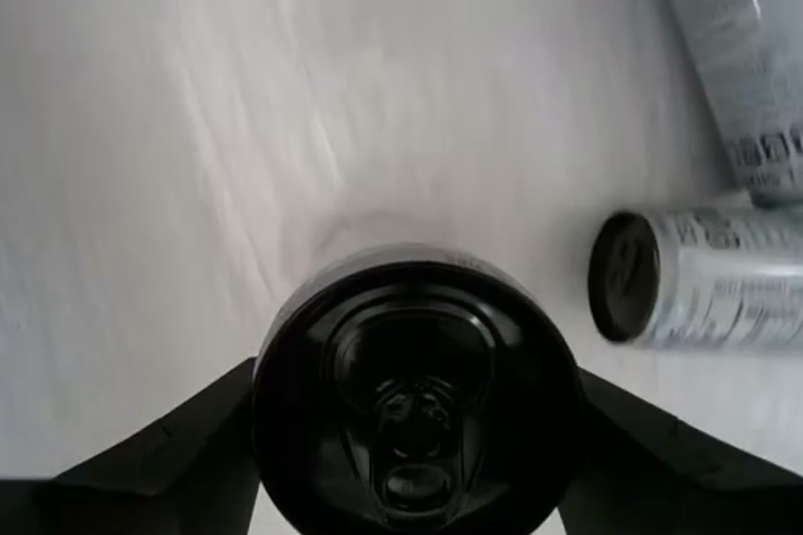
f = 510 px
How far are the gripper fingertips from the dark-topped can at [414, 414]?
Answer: The dark-topped can at [414, 414] is 28 mm away.
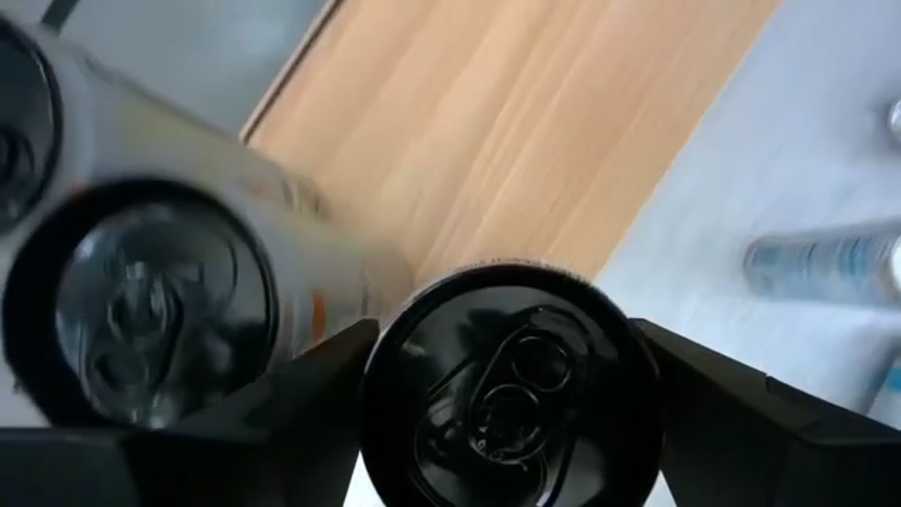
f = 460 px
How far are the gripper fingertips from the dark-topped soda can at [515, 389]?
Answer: The dark-topped soda can at [515, 389] is 22 mm away.
